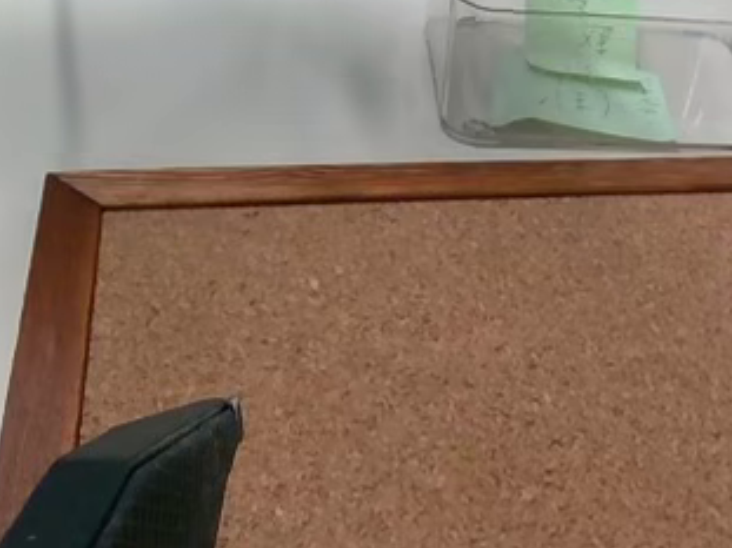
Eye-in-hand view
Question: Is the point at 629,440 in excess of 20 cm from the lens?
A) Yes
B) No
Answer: A

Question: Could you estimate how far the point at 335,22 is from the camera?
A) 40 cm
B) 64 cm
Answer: A

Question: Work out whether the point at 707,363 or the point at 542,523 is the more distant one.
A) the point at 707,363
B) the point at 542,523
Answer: A

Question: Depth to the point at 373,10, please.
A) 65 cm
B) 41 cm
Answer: B

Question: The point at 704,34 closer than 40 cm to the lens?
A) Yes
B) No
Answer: A

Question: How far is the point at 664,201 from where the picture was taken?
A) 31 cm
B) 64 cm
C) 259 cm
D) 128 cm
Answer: A

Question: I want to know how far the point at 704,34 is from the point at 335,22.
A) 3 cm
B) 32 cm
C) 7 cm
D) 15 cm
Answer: D

